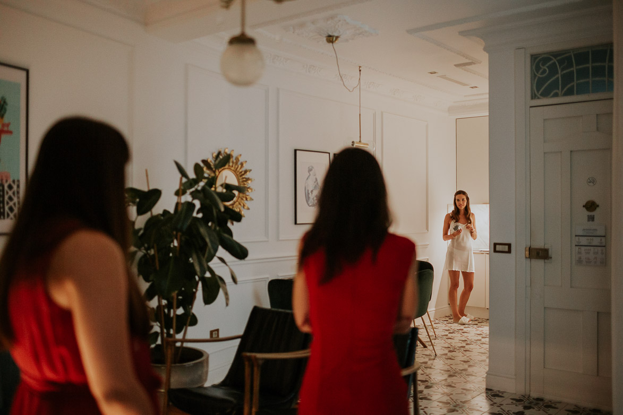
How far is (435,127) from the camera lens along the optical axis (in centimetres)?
777

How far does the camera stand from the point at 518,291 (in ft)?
14.1

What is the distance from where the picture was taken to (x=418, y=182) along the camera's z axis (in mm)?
7395

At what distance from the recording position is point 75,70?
11.7 feet

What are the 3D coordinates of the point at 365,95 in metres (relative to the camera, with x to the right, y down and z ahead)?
(0.68, -1.40, 6.51)

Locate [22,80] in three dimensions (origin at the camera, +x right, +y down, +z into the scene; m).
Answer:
(-1.81, -0.80, 3.25)

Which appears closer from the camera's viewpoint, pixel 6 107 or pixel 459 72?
pixel 6 107

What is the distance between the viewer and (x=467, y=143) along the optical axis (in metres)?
8.02

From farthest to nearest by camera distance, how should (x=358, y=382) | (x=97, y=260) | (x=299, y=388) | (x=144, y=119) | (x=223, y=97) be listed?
(x=223, y=97) → (x=144, y=119) → (x=299, y=388) → (x=358, y=382) → (x=97, y=260)

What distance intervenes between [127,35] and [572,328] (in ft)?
13.5

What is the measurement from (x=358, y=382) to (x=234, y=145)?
11.8 feet

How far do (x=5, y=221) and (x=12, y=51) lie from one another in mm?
1055

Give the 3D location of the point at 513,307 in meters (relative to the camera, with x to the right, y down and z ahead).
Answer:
(1.69, 0.83, 4.32)

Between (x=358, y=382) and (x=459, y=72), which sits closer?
(x=358, y=382)

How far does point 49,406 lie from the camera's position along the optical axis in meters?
1.07

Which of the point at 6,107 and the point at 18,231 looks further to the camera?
the point at 6,107

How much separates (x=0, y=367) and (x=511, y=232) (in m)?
3.70

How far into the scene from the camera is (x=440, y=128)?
787 centimetres

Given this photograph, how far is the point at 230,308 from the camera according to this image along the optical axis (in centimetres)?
486

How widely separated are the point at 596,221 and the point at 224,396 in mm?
3048

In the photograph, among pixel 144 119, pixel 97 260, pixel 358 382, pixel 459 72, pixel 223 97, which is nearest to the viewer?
pixel 97 260

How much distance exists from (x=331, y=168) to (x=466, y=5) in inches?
116

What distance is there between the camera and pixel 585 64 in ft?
13.4
